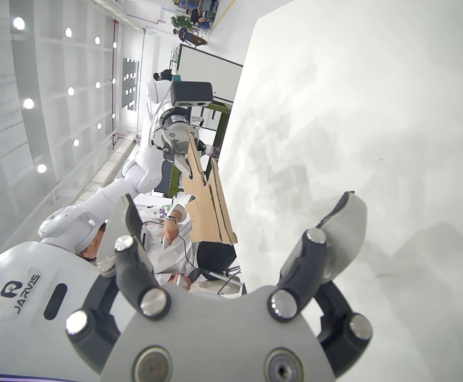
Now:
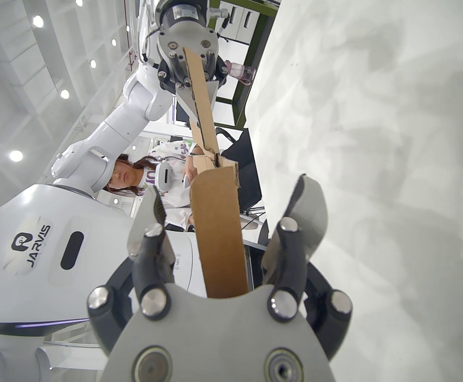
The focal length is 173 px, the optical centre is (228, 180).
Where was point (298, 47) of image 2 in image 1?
[244, 135]
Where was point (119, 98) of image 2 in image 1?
[97, 173]
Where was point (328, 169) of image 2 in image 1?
[269, 208]
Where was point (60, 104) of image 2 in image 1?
[34, 177]
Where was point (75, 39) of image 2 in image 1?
[62, 121]
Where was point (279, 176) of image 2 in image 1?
[243, 223]
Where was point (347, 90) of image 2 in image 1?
[270, 159]
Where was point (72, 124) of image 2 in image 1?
[42, 197]
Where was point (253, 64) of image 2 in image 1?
[220, 144]
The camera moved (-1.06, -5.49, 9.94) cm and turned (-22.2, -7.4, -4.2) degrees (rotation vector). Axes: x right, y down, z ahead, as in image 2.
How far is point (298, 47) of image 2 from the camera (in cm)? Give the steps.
Match in image 1: (244, 135)
Lens distortion: too large to triangulate
Estimated depth ~ 31.9 cm
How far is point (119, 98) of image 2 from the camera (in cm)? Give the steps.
Match in image 1: (97, 173)
Lens distortion: too large to triangulate
Estimated depth ~ 519.0 cm
